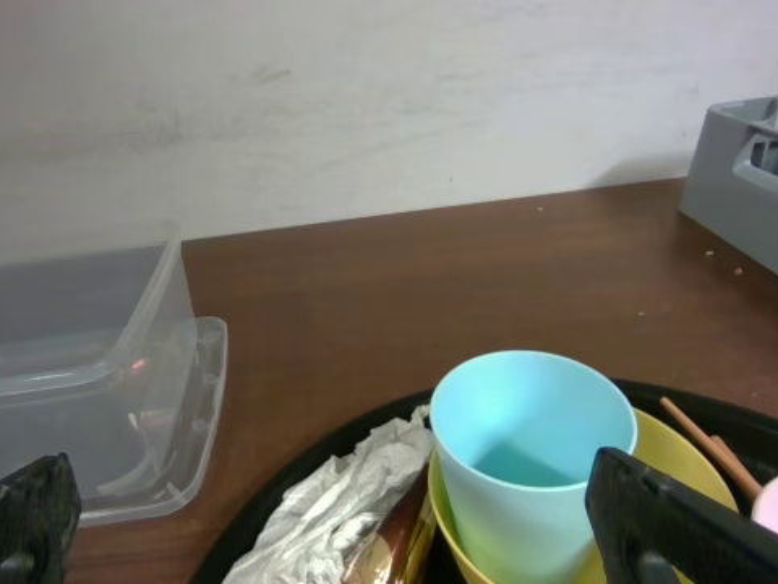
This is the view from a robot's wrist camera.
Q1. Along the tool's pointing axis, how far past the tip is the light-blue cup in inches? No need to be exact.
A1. 5

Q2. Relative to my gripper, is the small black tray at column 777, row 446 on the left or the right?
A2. right

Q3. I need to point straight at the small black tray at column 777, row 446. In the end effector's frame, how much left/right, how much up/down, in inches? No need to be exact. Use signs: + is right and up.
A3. (9, -5)

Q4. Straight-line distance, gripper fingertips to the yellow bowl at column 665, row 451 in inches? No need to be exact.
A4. 8

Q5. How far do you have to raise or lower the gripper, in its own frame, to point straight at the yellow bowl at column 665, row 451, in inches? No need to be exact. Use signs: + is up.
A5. -4

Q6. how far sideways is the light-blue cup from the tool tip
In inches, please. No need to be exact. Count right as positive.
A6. 3

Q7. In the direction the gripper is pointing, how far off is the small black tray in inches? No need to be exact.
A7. 5

